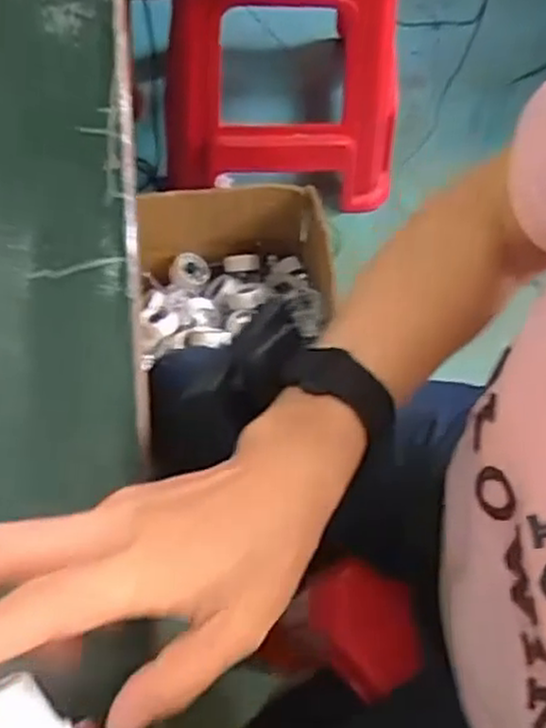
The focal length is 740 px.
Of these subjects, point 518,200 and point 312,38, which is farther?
point 312,38

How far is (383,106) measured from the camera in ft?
4.069

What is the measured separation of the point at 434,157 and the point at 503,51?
25.9cm

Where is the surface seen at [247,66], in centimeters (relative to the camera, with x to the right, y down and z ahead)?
(-4.5, -56.0, 144.6)

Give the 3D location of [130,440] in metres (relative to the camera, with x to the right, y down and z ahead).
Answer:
(-0.083, 0.045, 0.433)

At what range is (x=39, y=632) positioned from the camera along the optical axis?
0.227m

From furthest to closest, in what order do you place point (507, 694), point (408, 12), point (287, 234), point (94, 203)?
point (408, 12) > point (287, 234) > point (94, 203) > point (507, 694)

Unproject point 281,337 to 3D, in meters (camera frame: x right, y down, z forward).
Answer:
(0.005, -0.012, 0.342)

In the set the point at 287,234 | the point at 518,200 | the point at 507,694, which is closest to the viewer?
the point at 507,694

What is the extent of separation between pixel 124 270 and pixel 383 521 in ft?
0.890

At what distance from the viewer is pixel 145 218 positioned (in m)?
1.063

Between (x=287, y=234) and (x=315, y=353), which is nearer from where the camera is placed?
(x=315, y=353)

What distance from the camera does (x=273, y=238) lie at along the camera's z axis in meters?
1.136

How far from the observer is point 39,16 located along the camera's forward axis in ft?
1.643

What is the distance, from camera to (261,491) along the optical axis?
0.286 metres

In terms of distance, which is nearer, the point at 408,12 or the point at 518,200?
the point at 518,200

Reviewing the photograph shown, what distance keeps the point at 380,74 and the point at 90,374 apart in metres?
0.913

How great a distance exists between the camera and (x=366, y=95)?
1201 millimetres

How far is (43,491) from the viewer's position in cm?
41.6

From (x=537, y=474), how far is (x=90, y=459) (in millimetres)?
258

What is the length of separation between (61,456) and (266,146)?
34.29 inches

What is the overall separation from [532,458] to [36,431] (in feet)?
0.898

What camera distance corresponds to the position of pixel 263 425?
307 millimetres
